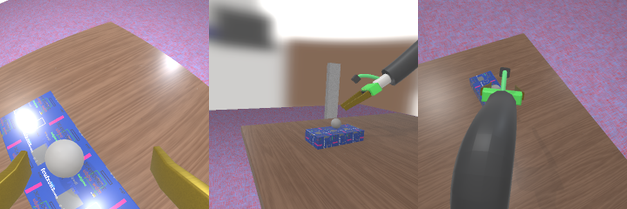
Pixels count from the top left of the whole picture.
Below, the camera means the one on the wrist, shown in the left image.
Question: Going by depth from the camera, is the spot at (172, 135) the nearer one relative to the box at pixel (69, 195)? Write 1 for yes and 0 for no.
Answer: 0

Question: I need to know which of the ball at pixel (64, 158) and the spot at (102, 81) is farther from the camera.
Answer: spot at (102, 81)

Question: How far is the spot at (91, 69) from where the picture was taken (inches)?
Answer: 13

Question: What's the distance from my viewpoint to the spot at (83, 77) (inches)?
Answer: 13

